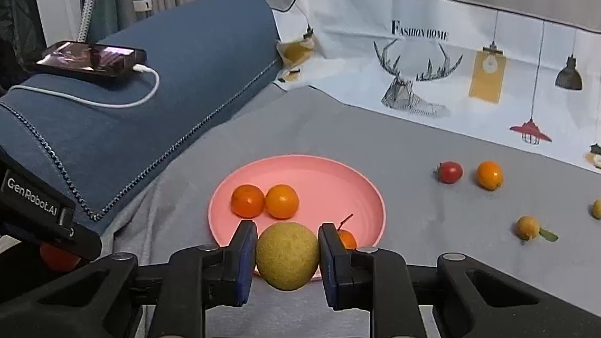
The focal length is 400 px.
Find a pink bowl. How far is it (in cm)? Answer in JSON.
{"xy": [331, 191], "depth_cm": 48.8}
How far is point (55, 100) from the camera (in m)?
0.39
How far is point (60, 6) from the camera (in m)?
1.04
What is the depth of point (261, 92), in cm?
72.1
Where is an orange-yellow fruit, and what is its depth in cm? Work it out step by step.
Position in the image: (246, 200)
Opposite edges: (231, 201), (264, 201)
Span in the image = 264 - 231 = 33 px
True span ≈ 3.8 cm
Distance from the camera = focal length * true span / span in the image = 400 * 3.8 / 33 = 46.1 cm
